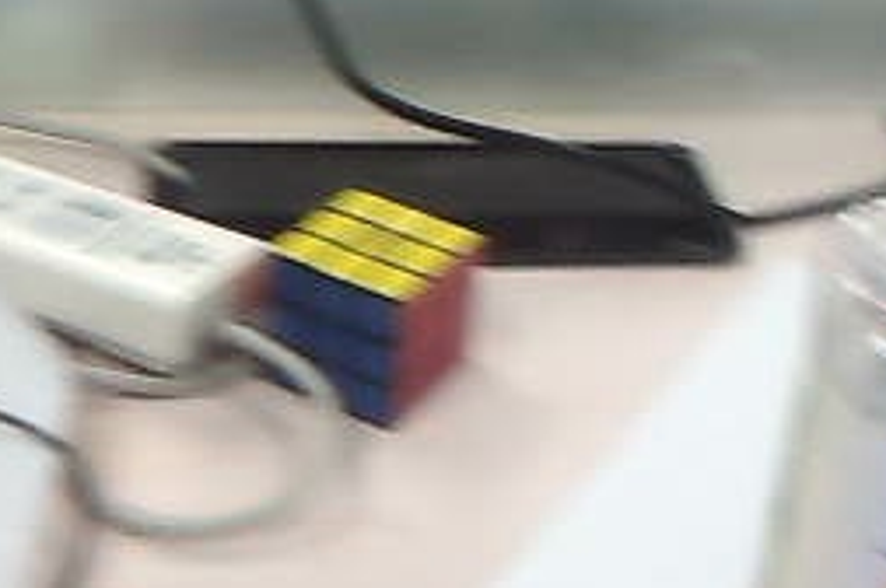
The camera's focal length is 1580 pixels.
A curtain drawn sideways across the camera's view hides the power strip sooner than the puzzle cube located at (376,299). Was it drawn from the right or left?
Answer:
left
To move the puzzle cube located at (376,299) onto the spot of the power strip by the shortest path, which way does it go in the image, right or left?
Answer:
left
